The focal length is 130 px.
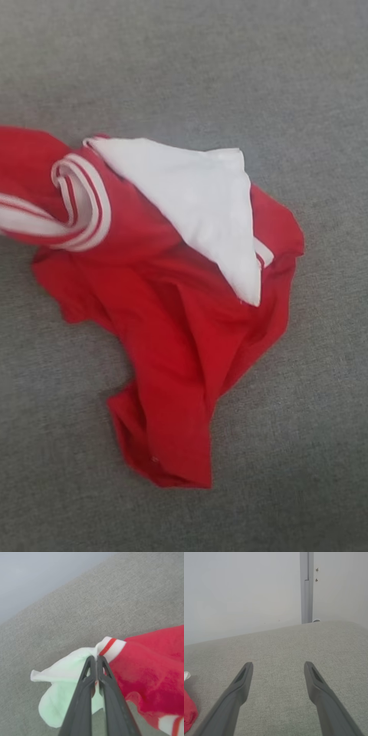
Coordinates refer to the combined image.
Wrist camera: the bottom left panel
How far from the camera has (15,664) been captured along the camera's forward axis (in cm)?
20.2

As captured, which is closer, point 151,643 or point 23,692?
point 151,643

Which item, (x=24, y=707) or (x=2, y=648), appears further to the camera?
(x=2, y=648)

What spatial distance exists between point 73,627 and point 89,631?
27 mm

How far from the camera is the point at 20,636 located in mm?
215

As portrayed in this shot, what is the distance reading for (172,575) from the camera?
190mm

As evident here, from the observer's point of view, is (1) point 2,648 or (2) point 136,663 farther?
(1) point 2,648

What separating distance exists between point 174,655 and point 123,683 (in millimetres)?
62

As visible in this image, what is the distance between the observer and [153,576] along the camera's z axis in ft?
0.647

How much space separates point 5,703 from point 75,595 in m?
0.199

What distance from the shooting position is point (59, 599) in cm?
22.3

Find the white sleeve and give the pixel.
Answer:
(56,674)

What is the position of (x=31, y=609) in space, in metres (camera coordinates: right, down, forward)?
(-0.109, -0.063, 0.230)

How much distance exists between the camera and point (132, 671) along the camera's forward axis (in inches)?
4.57

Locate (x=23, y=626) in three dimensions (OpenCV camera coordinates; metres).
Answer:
(-0.118, -0.031, 0.221)

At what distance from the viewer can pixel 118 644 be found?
0.119 meters

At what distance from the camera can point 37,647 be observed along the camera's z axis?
0.665ft

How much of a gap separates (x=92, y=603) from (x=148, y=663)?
0.450 feet
